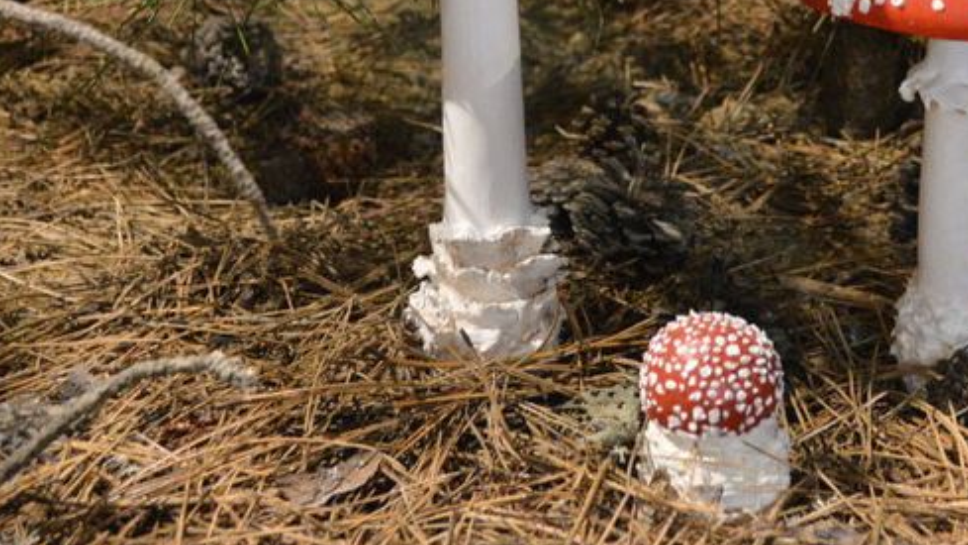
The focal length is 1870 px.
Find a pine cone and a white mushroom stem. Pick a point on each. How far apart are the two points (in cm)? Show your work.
Pine cone: at (616, 197), depth ≈ 84.0 cm
White mushroom stem: at (476, 18), depth ≈ 73.8 cm
Difference across the image ≈ 9.6 cm
Depth difference = 84.0 - 73.8 = 10.2 cm
Straight-line distance = √(difference across the image² + depth difference²) = √(9.6² + 10.2²) = 14.0 cm
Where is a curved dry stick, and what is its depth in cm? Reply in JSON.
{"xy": [94, 401], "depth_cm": 63.9}
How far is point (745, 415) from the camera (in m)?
0.67
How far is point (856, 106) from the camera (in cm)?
97.7
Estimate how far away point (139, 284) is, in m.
0.82
